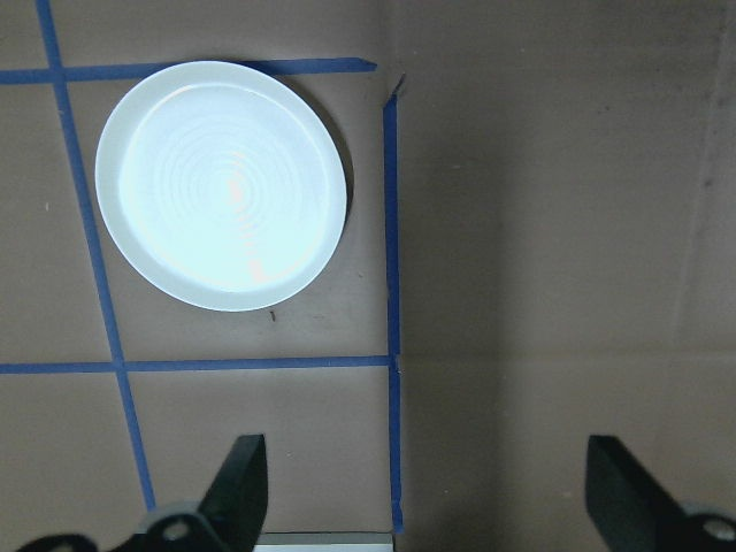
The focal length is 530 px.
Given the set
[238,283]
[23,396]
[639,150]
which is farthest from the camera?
[23,396]

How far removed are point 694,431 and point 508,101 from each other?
0.324 m

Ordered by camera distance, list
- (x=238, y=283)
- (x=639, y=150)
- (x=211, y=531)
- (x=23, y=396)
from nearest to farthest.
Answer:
(x=211, y=531) < (x=639, y=150) < (x=238, y=283) < (x=23, y=396)

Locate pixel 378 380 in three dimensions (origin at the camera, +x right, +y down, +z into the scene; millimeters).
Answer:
(5, 90, 463)

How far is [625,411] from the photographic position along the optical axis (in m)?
0.456

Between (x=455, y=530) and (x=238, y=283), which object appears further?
(x=455, y=530)

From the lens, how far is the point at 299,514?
51.1cm

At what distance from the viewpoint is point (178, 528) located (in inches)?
3.97

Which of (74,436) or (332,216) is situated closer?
(332,216)

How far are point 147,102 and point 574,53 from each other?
1.023 ft

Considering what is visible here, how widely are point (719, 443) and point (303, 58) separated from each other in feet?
1.546

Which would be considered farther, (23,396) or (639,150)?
(23,396)

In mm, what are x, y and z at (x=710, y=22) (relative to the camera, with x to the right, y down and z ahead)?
(234, -176, 367)

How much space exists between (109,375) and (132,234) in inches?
5.57

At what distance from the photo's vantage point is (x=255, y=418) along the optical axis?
0.483 metres

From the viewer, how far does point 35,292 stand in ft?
1.512

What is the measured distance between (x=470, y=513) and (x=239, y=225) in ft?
1.103

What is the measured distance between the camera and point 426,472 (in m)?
0.487

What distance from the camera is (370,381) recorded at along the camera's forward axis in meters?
0.464

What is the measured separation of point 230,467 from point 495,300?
0.340 m

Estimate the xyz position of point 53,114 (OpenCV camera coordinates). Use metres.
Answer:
(-0.250, -0.127, 0.415)

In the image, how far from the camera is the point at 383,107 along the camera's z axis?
15.66 inches

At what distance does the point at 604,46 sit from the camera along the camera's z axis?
14.80 inches
